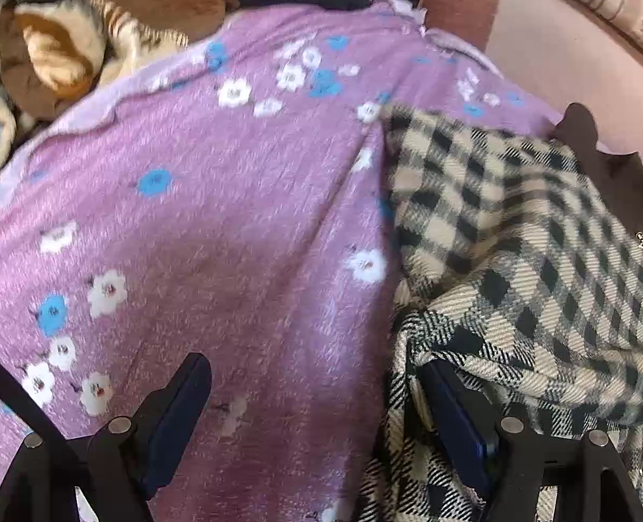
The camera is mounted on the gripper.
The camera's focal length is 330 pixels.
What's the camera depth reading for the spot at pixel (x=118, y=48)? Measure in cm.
~21.1 cm

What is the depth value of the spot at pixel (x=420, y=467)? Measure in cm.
~10.1 cm

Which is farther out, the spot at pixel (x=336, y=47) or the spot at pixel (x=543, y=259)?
the spot at pixel (x=336, y=47)

